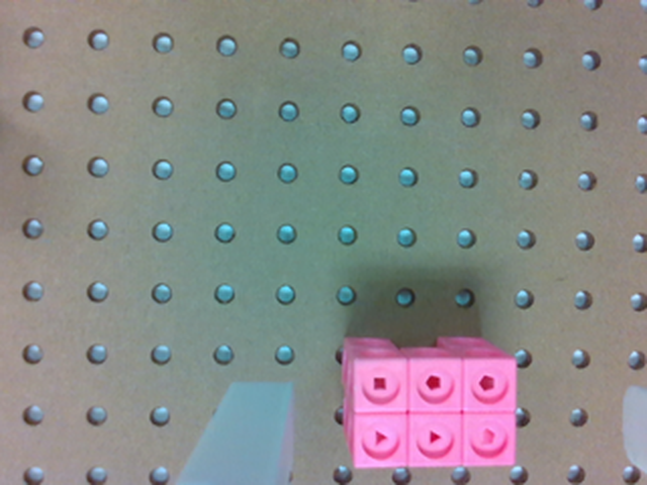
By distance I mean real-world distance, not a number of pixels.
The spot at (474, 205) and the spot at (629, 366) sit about 9 centimeters from each other.
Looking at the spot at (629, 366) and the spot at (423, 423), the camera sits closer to the spot at (423, 423).
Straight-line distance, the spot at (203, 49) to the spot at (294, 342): 12 centimeters.
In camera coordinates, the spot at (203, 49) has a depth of 24 centimeters.
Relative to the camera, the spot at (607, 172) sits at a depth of 26 centimeters.
